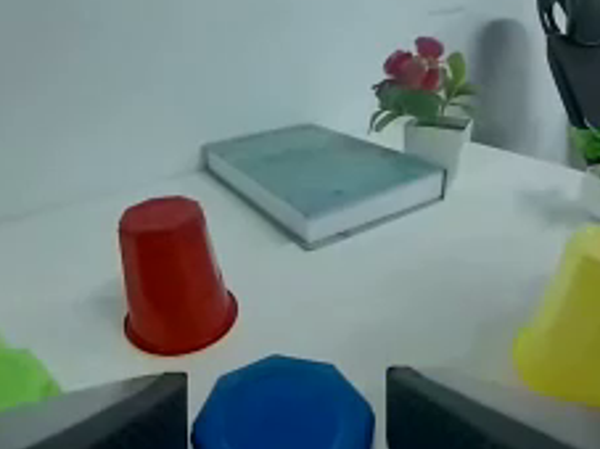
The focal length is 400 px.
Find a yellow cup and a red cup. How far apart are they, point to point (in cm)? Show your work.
Yellow cup: at (582, 347), depth ≈ 15.3 cm
Red cup: at (181, 310), depth ≈ 21.4 cm
Gap in the image plane ≈ 19.7 cm
Depth gap = 21.4 − 15.3 = 6.1 cm
Total distance = √(gap in the image plane² + depth gap²) = √(19.7² + 6.1²) = 20.6 cm
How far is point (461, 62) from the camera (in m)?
0.38
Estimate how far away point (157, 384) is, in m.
0.09
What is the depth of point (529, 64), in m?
0.94
